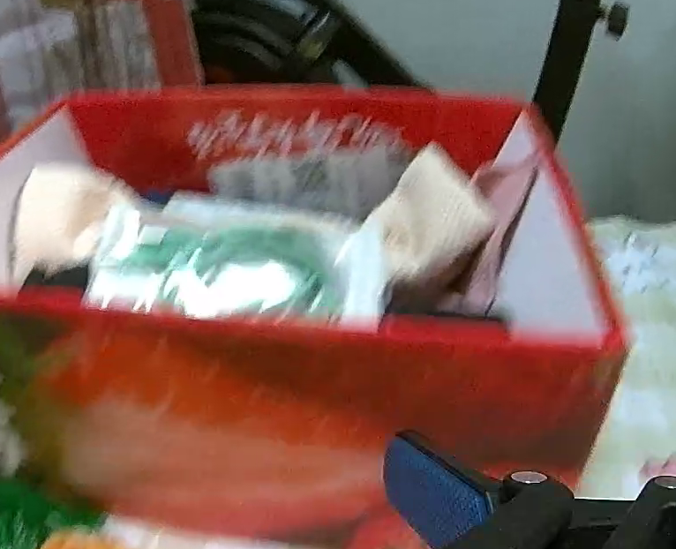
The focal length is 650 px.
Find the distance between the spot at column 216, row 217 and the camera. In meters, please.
0.399 m

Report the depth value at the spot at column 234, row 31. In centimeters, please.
111.3 cm

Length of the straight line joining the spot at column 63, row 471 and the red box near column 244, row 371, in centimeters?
11.7 cm

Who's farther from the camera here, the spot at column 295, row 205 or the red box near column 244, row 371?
The spot at column 295, row 205

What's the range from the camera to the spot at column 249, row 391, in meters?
0.220 m

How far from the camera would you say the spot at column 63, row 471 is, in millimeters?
267 mm

